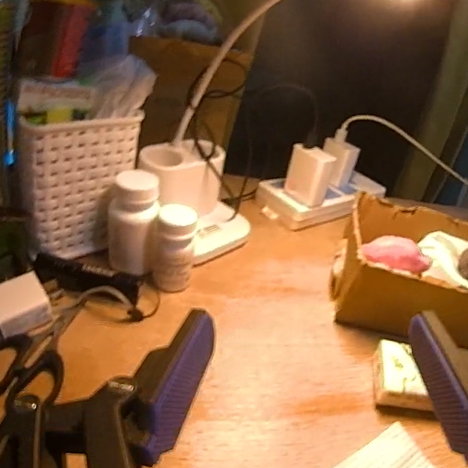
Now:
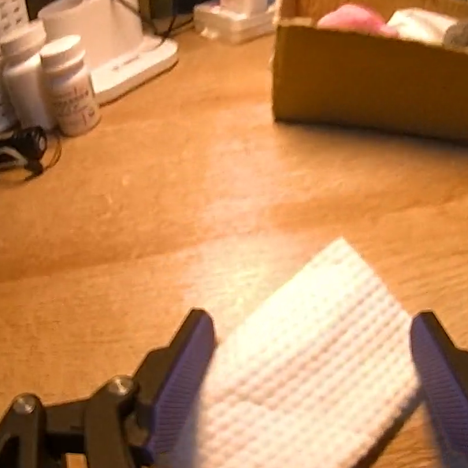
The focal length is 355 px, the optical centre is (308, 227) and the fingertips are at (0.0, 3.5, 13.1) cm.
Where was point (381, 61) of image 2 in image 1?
[418, 295]
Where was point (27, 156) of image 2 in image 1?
[128, 300]
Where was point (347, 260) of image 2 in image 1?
[401, 436]
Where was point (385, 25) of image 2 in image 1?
[419, 249]
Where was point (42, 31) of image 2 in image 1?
[157, 189]
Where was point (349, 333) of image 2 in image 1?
out of view
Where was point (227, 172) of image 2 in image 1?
[305, 362]
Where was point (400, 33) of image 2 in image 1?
[430, 259]
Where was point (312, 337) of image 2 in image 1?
out of view
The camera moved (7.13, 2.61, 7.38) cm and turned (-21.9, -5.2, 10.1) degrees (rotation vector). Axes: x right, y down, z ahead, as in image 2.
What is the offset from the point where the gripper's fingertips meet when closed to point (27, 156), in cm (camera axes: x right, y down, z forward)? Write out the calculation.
In image 1: (128, 300)
Lens distortion: too large to triangulate
Depth by eye ≈ 16.4 cm
Right of the camera ≈ -17.4 cm
Down from the camera ≈ -4.3 cm
Offset = (right, down, depth) − fingertips = (-17.4, -4.3, 16.4) − (0.0, 3.5, 13.1) = (-17.4, -7.8, 3.3) cm
Between the fingers? no
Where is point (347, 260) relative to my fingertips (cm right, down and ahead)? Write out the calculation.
In image 1: (401, 436)
Lens distortion: too large to triangulate
Depth by eye ≈ 13.2 cm
Right of the camera = (x − centre x) × depth ÷ focal length = (347 − 308) × 13.2 ÷ 355 = 1.5 cm
Down from the camera = (y − centre y) × depth ÷ focal length = (260 − 227) × 13.2 ÷ 355 = 1.2 cm
Offset = (right, down, depth) − fingertips = (1.5, 1.2, 13.2) − (0.0, 3.5, 13.1) = (1.5, -2.3, 0.1) cm
Between the fingers? no
